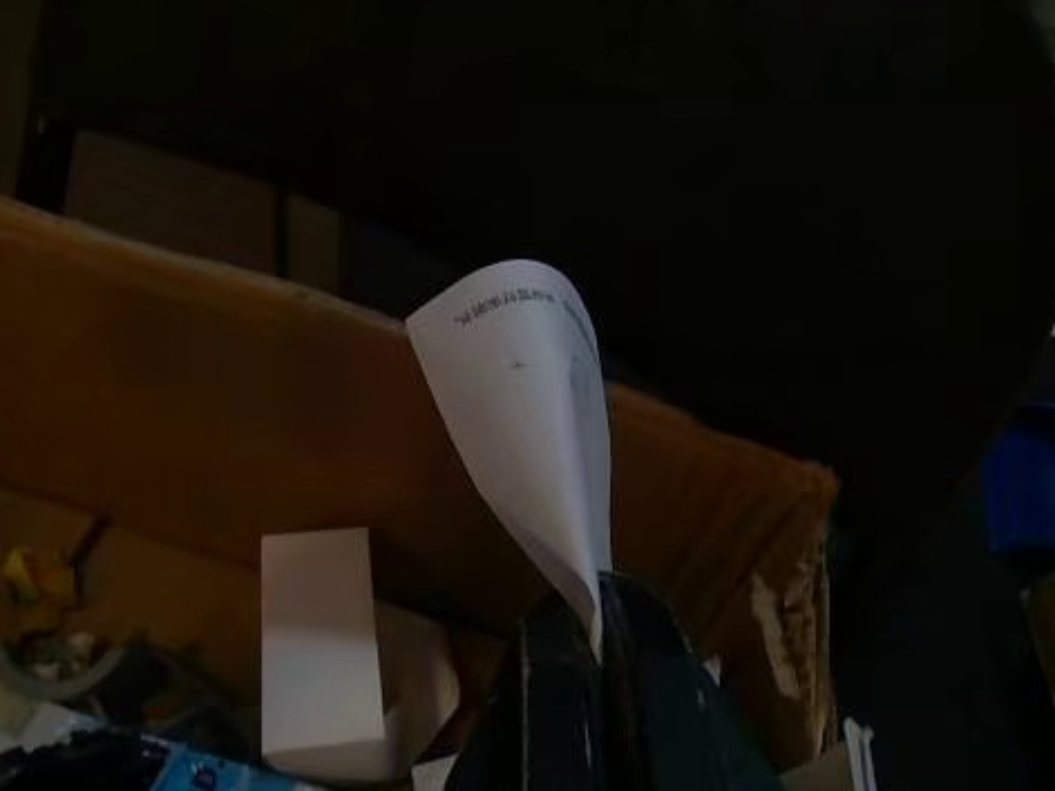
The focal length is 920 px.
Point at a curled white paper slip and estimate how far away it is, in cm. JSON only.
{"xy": [533, 403], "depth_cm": 9.8}
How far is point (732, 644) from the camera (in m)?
0.289
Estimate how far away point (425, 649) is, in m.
0.391
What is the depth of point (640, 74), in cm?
29.3
